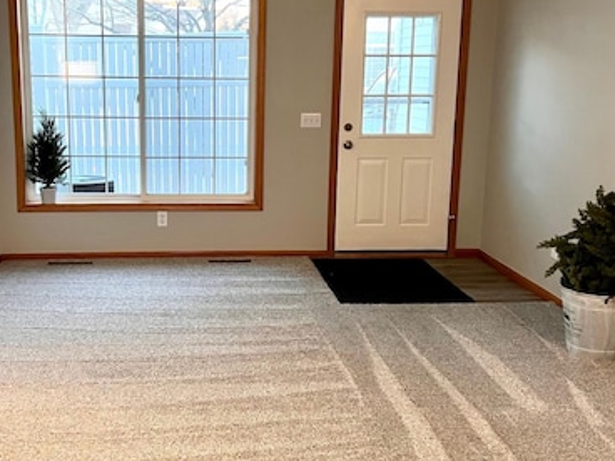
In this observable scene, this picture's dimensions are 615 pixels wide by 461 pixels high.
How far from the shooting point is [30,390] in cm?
318

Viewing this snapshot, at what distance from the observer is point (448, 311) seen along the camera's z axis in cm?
453

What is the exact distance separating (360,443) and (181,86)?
3.34 metres

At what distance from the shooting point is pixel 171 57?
5338mm

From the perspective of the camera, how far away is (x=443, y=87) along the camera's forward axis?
222 inches

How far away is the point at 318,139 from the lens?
18.2 ft

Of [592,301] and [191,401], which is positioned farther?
[592,301]

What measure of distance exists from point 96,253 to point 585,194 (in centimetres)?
336

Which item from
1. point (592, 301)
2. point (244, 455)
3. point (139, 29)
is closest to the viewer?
point (244, 455)

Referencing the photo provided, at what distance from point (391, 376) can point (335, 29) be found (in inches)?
112

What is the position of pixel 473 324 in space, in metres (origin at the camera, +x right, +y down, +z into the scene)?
(0.93, 0.53, 4.30)

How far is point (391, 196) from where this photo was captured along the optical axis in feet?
18.9

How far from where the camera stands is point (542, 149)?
492cm

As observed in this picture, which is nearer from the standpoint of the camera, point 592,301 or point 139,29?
point 592,301

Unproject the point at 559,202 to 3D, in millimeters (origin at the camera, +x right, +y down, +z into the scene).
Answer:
(1525, -170, 4716)

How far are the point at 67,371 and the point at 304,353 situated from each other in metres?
1.17

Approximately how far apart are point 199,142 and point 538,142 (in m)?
2.37

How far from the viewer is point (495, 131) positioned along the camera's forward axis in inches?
222

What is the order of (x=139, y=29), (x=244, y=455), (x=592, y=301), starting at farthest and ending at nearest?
(x=139, y=29) > (x=592, y=301) > (x=244, y=455)

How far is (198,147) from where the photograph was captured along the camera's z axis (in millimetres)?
5539

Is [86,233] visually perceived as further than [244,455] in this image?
Yes

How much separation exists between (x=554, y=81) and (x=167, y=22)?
104 inches

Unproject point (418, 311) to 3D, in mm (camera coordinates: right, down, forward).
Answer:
(654, 483, 4514)
